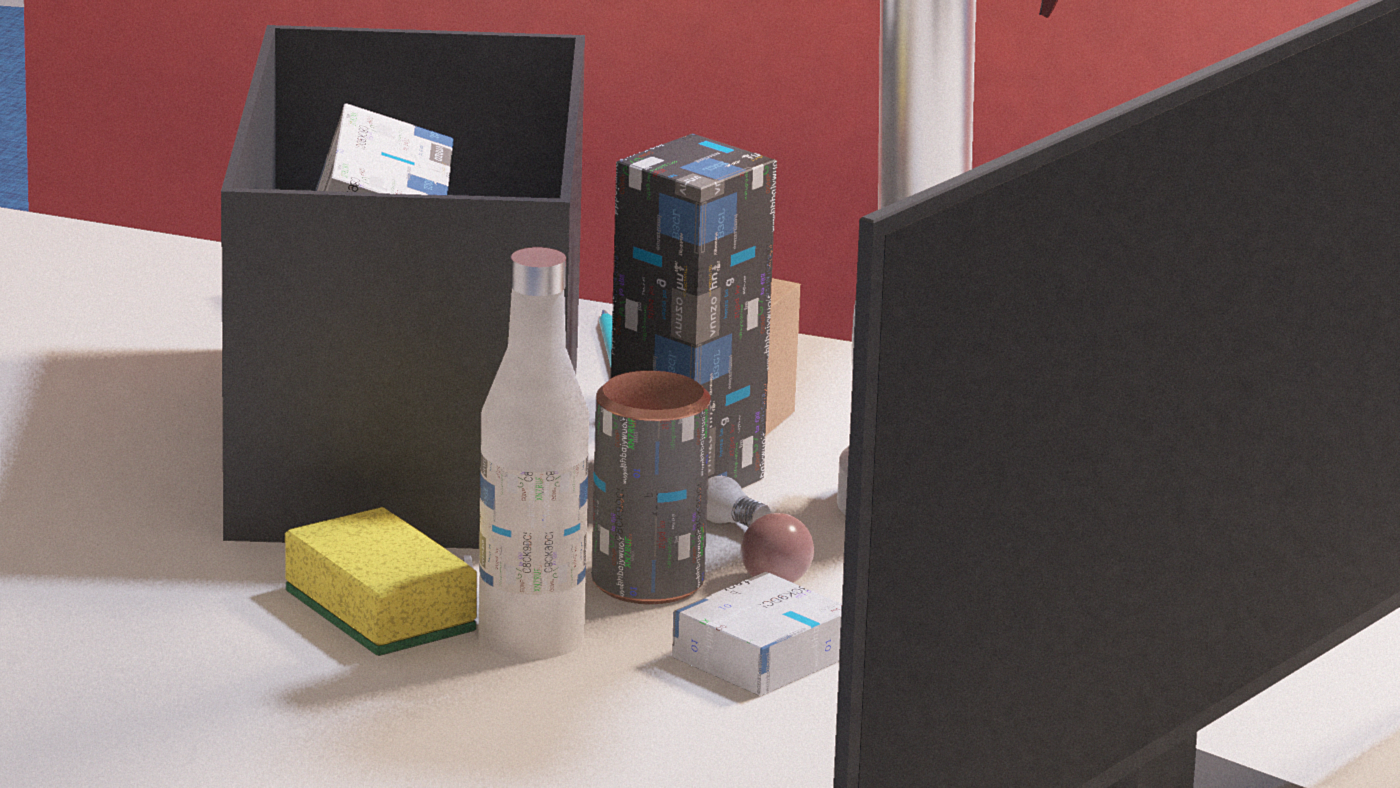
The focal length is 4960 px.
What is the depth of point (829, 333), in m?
3.58
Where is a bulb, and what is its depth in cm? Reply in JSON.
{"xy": [732, 503], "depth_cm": 294.9}
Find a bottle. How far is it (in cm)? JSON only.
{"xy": [534, 476], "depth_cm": 274.5}
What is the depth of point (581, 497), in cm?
276.9
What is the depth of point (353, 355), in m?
2.88
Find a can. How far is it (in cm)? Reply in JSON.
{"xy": [650, 487], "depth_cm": 282.8}
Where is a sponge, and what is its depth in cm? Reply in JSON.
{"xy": [381, 581], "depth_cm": 278.8}
